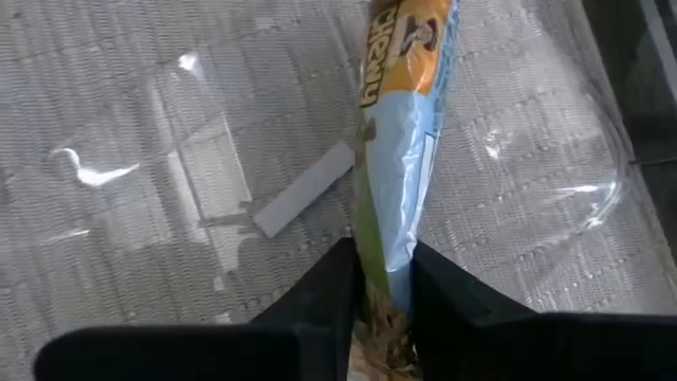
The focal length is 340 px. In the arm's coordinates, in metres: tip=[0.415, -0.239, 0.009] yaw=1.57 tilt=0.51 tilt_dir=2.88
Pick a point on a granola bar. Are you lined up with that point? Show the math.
Granola bar: at (402, 159)
Going straight down, the gripper lands at: (375, 250)
Error right in the image ≈ -0.001 m
Error up in the image ≈ 0.022 m
Image right, in the arm's axes = (cos(yaw), sin(yaw)) = (cos(1.57), sin(1.57)) = (0.001, 1.000)
Image up, in the arm's axes = (-sin(yaw), cos(yaw)) = (-1.000, 0.001)
Move = error right · image right + error up · image up = -0.001 · (0.001, 1.000) + 0.022 · (-1.000, 0.001) = (-0.022, -0.001) m
Target = tip + move = (0.415, -0.239) + (-0.022, -0.001) = (0.393, -0.240) m
Length of the move = √((-0.022)² + (-0.001)²) = 0.022 m
Lined up (within 0.02 m)? 0.022 ≥ 0.02, so no
